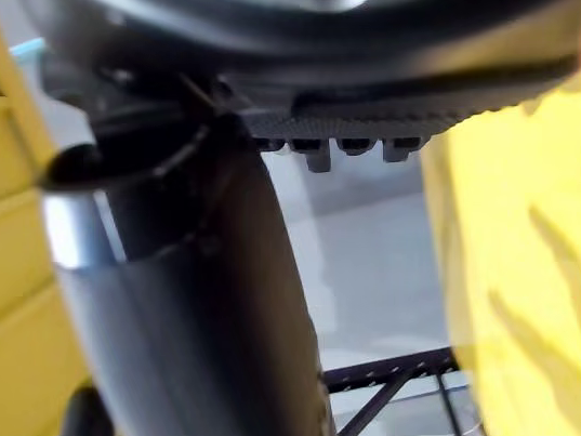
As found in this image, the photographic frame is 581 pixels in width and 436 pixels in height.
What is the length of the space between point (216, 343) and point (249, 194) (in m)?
0.03

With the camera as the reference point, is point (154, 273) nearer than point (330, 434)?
Yes

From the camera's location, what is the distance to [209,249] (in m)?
0.05

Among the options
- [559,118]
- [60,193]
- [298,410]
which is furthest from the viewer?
[559,118]

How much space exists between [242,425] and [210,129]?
5.1 centimetres

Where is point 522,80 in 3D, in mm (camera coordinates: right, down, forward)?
(44, -26, 59)

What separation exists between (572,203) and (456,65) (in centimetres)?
10.7

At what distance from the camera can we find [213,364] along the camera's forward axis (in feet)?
0.17

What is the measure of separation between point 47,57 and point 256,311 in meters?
0.06

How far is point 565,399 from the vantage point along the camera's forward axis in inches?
6.07

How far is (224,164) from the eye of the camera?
0.178 ft

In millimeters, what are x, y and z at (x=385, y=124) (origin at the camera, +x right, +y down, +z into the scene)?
(22, -21, 73)

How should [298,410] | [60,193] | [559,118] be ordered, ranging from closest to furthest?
[60,193] → [298,410] → [559,118]

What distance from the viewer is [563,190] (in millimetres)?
122

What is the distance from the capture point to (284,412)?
0.07 metres

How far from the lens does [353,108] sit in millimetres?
62

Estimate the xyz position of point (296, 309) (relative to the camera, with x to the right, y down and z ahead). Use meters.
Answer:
(0.002, 0.021, 0.075)

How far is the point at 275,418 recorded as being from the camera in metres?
0.06

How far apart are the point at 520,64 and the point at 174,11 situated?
0.06 metres

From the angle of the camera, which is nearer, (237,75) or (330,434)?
(237,75)

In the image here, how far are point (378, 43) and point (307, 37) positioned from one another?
1.1cm

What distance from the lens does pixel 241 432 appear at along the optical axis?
58 millimetres
